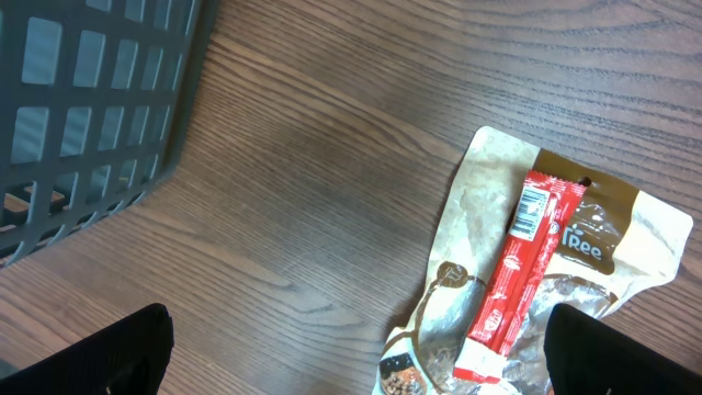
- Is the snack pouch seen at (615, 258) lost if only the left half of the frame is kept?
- yes
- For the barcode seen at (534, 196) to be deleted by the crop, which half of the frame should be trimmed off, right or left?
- right
